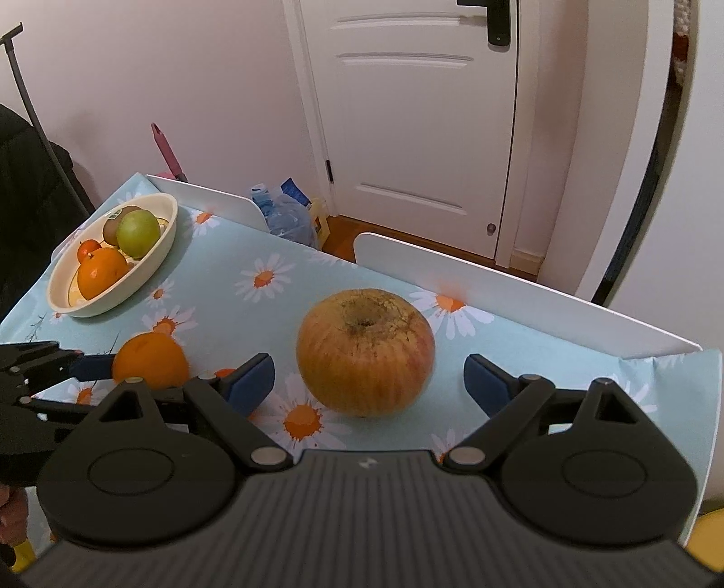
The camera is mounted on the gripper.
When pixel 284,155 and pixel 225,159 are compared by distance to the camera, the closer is pixel 225,159.
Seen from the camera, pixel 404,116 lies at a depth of 1.087 m.
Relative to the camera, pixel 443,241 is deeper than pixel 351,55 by 0.397 m.
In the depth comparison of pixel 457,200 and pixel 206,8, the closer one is pixel 206,8.
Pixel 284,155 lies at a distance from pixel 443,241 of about 0.750 m.
